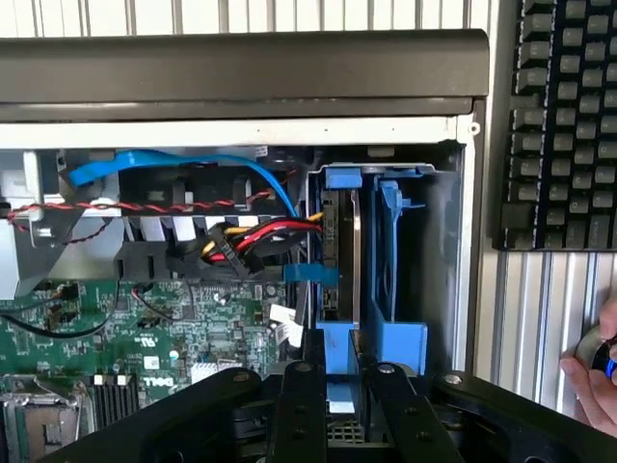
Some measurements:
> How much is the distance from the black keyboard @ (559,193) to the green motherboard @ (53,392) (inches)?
17.2
